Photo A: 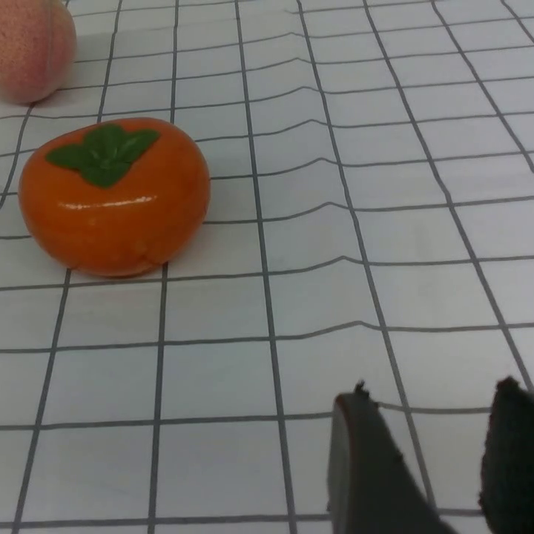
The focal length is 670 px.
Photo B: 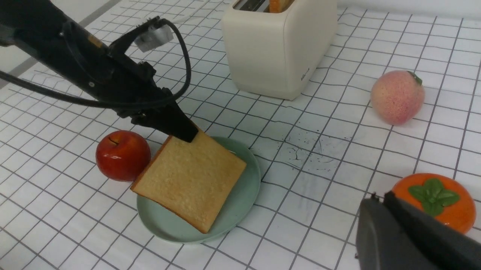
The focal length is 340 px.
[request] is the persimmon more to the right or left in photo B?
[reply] Right
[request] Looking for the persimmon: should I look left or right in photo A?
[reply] Left
